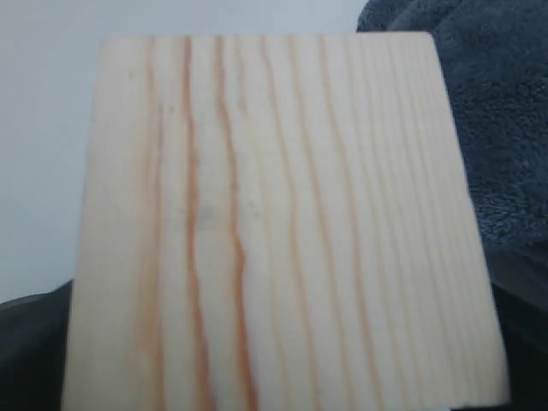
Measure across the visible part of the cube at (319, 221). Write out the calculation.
True span ≈ 6.7 cm
Endpoints: (81, 221), (476, 221)
Span in pixels = 476 - 81 = 395 px
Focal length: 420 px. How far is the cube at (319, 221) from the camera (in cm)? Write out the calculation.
Distance = focal length · true span / span in pixels = 420 · 6.7 / 395 = 7.1 cm
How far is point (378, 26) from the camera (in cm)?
22.5
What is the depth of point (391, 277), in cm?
6.9
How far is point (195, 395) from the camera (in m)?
0.062
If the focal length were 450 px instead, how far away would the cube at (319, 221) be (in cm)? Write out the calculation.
Distance = focal length · true span / span in pixels = 450 · 6.7 / 395 = 7.6 cm
